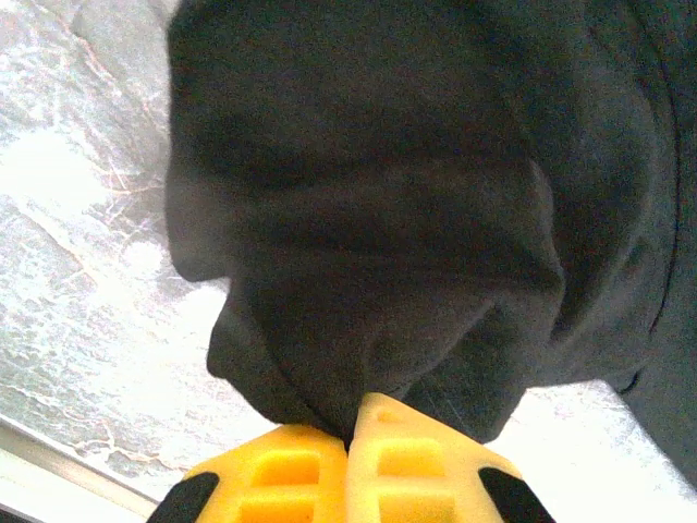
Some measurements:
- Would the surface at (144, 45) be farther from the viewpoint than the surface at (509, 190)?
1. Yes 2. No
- 2
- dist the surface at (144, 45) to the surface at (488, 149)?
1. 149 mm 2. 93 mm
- 2
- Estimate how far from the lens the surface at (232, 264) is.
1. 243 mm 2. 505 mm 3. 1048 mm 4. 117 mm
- 4
